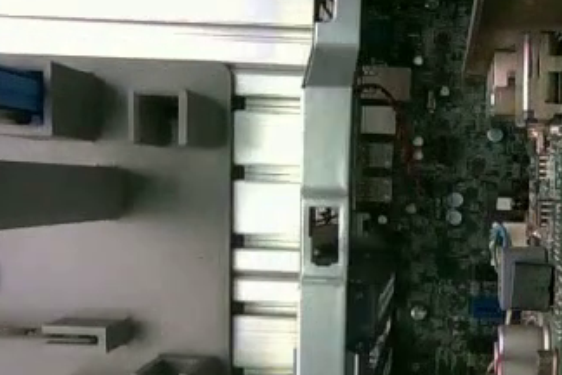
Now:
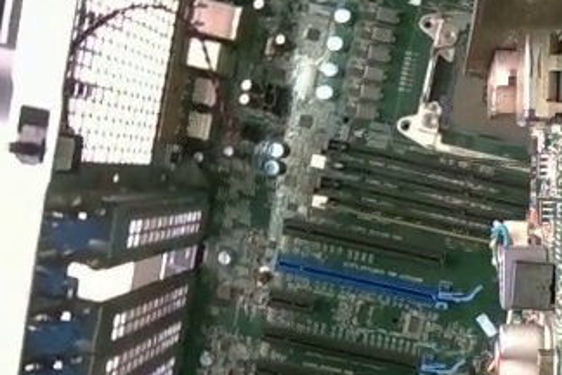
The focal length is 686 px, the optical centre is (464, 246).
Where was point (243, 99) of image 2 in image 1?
[417, 156]
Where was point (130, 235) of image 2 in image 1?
[378, 312]
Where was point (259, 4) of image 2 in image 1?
[419, 61]
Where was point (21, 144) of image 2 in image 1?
[316, 247]
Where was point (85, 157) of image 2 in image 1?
hidden
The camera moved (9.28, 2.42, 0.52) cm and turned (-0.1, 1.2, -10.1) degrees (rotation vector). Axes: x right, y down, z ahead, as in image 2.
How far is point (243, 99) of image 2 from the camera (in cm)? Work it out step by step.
In image 1: (417, 156)
Lens distortion: small
With the camera's turn undone = (417, 156) rotated by (0.1, -1.2, 10.1) degrees = (419, 147)
Shift in x = 419 - 243 = 176 px
Pixels from centre = 419 - 464 = -45 px
Depth = (focal length * move right - pixels from centre * move ahead) / shift = (686 * 9.28 - (-45) * 0.52) / 176 = (6366.08 - (-23.4)) / 176 = 6389.48 / 176 = 36.3 cm
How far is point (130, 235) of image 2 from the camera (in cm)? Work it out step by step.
In image 1: (378, 312)
Lens distortion: small
With the camera's turn undone = (378, 312) rotated by (0.1, -1.2, 10.1) degrees = (353, 294)
Shift in x = 353 - 130 = 223 px
Pixels from centre = 353 - 464 = -111 px
Depth = (focal length * move right - pixels from centre * move ahead) / shift = (686 * 9.28 - (-111) * 0.52) / 223 = (6366.08 - (-57.72)) / 223 = 6423.8 / 223 = 28.8 cm
